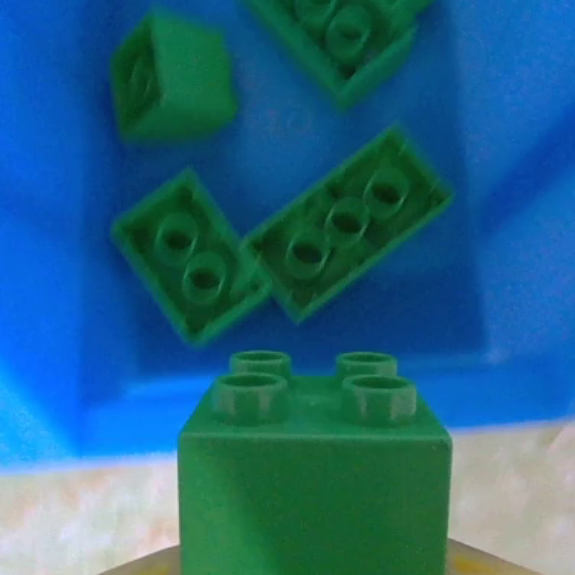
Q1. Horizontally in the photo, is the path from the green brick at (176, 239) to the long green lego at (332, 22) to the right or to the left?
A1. right

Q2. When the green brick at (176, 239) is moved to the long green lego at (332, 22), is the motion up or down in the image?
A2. up

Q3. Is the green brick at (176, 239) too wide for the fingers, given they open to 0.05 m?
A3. No.

